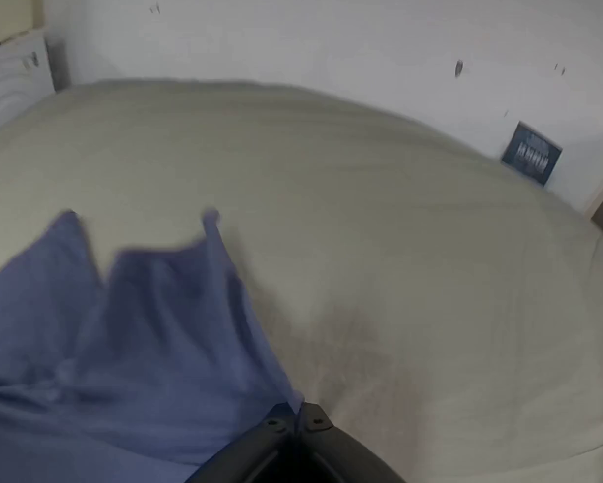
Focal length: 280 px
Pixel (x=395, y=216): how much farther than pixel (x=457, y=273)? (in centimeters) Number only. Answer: 5.1
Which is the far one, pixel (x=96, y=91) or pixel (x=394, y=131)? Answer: pixel (x=96, y=91)
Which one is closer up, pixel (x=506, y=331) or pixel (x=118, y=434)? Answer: pixel (x=118, y=434)
